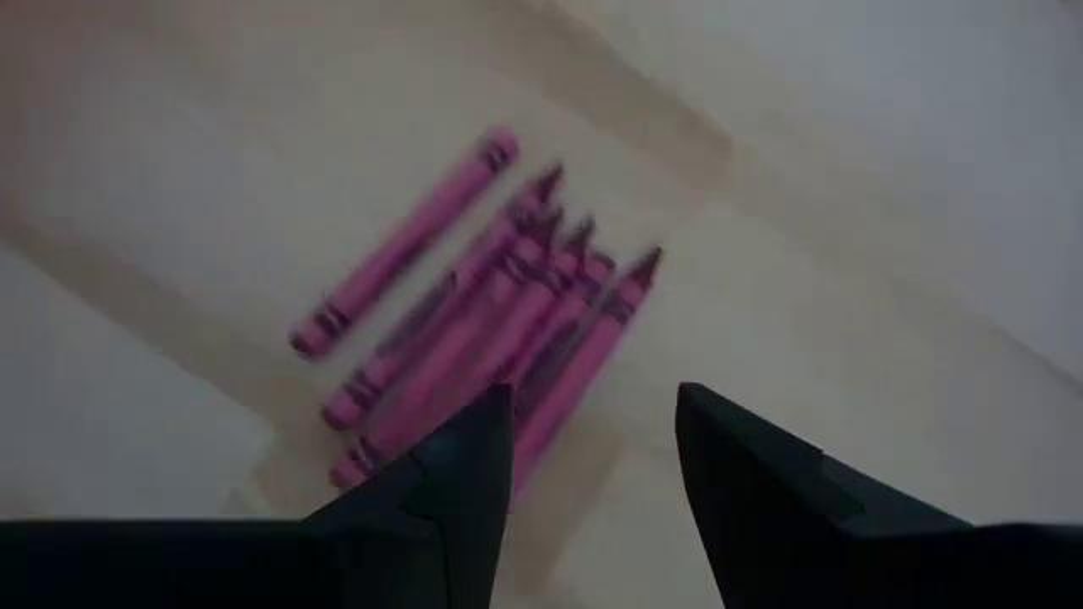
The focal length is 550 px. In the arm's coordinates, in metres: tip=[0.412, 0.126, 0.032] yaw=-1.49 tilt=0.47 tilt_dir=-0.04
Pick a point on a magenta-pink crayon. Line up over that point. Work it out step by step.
Magenta-pink crayon: pixel (415, 415)
Going straight down, the gripper lands at: (580, 392)
Error right in the image ≈ -0.043 m
Error up in the image ≈ -0.006 m
Image right, in the arm's axes = (cos(yaw), sin(yaw)) = (cos(-1.49), sin(-1.49)) = (0.081, -0.997)
Image up, in the arm's axes = (-sin(yaw), cos(yaw)) = (0.997, 0.081)
Move = error right · image right + error up · image up = -0.043 · (0.081, -0.997) + (-0.006) · (0.997, 0.081) = (-0.009, 0.042) m
New position = tip + move = (0.412, 0.126) + (-0.009, 0.042) = (0.403, 0.168) m
Length of the move = √((-0.009)² + 0.042²) = 0.043 m
Lined up to begin with (within 0.02 m)? 0.043 ≥ 0.02, so no
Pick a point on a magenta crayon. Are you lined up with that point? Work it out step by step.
Magenta crayon: pixel (313, 337)
Going straight down, the gripper lands at: (580, 392)
Error right in the image ≈ -0.069 m
Error up in the image ≈ 0.014 m
Image right, in the arm's axes = (cos(yaw), sin(yaw)) = (cos(-1.49), sin(-1.49)) = (0.081, -0.997)
Image up, in the arm's axes = (-sin(yaw), cos(yaw)) = (0.997, 0.081)
Move = error right · image right + error up · image up = -0.069 · (0.081, -0.997) + 0.014 · (0.997, 0.081) = (0.008, 0.070) m
New position = tip + move = (0.412, 0.126) + (0.008, 0.070) = (0.420, 0.196) m
Length of the move = √(0.008² + 0.070²) = 0.070 m
Lined up (within 0.02 m)? 0.070 ≥ 0.02, so no
